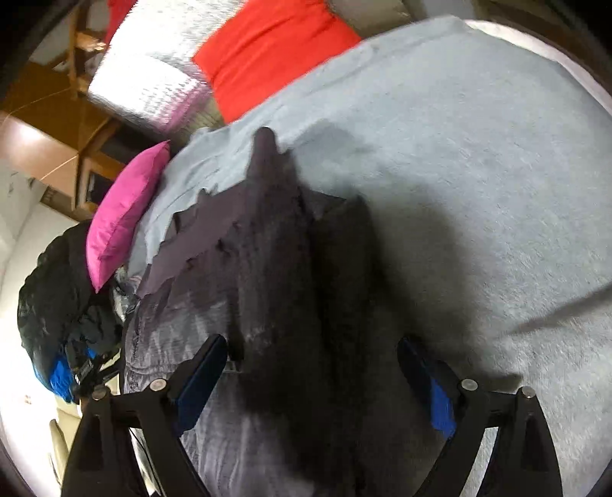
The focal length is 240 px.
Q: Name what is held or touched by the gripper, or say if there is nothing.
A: dark grey fabric
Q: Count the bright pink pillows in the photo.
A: one
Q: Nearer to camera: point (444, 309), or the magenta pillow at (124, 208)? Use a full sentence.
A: Of the two, point (444, 309) and the magenta pillow at (124, 208), the one nearest the camera is point (444, 309).
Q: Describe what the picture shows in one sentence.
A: A black gripper is at a bunched-up piece of dark grey fabric on a surface covered in light grey cloth, with colorful pillows in the background.
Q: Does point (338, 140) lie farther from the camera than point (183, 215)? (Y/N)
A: N
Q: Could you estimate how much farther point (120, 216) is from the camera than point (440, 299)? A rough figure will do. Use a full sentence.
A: From the viewpoint, point (120, 216) is farther than point (440, 299) by approximately 31 cm.
